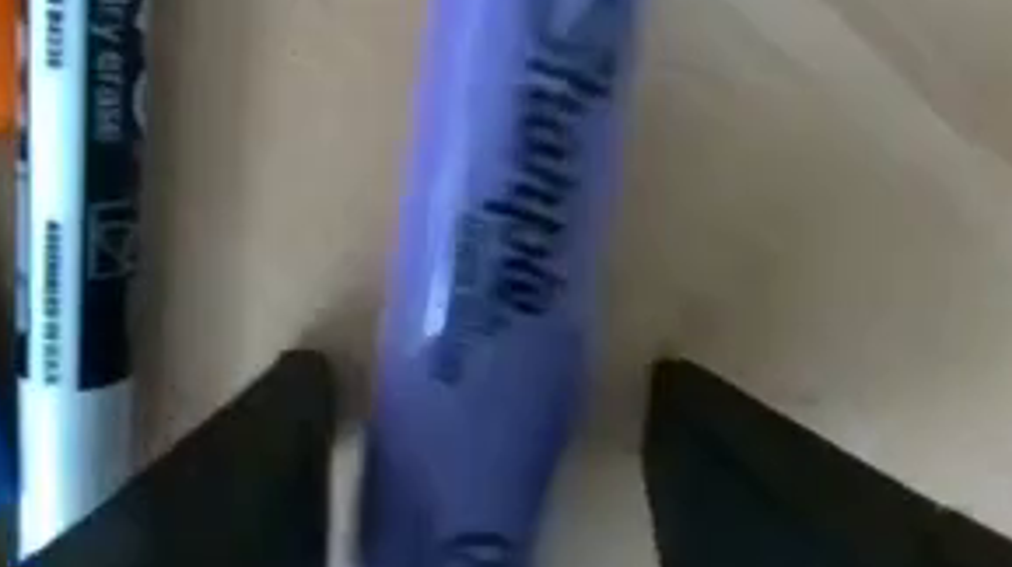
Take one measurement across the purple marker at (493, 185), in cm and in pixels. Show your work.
Real size: about 1.4 cm
Opposite edges: (412, 172), (609, 204)
Size in pixels = sqrt((609 - 412)^2 + (204 - 172)^2) = 200 px
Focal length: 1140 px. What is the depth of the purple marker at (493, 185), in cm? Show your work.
Distance from the camera = focal length * real size / size in pixels = 1140 * 1.4 / 200 = 8.0 cm
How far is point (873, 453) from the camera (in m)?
0.093
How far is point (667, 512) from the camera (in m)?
0.098
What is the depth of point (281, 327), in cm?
9.1
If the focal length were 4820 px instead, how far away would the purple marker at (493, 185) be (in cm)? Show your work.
Distance from the camera = focal length * real size / size in pixels = 4820 * 1.4 / 200 = 33.7 cm
